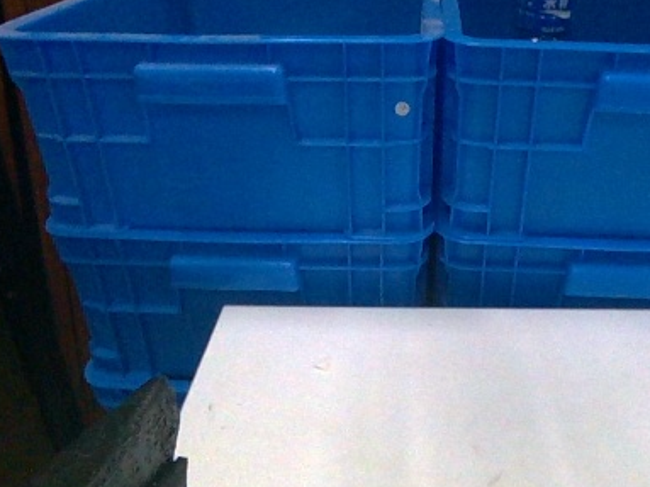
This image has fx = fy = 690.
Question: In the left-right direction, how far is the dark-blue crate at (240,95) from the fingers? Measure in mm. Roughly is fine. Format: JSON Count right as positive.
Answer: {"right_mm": -119}

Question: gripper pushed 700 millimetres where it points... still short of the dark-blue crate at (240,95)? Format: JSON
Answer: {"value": false}

